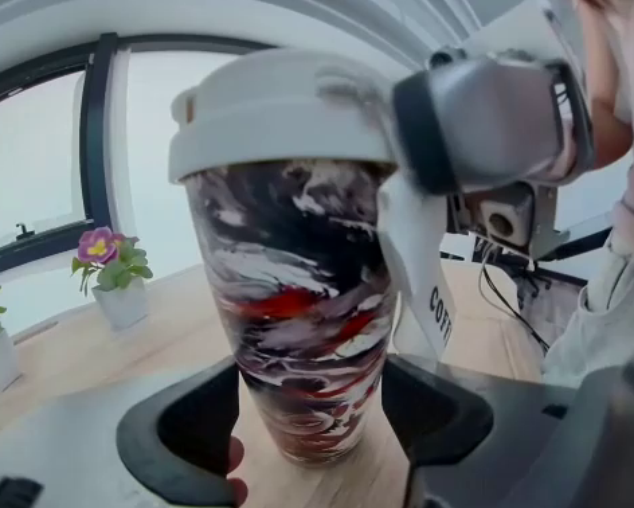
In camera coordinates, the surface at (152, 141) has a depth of 26.4 in.
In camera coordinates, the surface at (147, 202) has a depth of 28.2 in.
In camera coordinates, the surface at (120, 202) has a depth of 25.4 in.
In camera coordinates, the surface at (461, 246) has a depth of 34.2 in.
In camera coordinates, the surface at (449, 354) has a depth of 7.2 in.
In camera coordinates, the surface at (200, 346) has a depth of 8.1 in.
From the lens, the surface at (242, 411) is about 5.2 in away.
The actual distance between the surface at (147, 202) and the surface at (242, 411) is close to 38.3 in.
